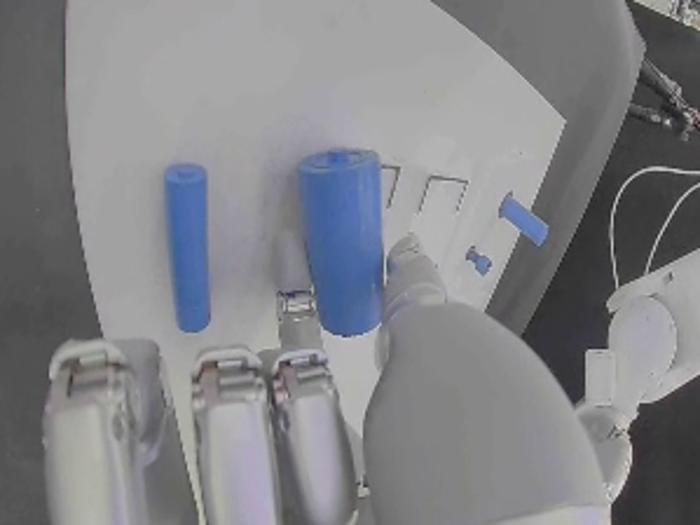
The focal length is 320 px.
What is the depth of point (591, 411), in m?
0.29
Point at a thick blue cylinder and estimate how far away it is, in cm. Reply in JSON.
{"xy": [186, 183], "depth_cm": 8.3}
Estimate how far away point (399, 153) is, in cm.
15.6
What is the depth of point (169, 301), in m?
0.11
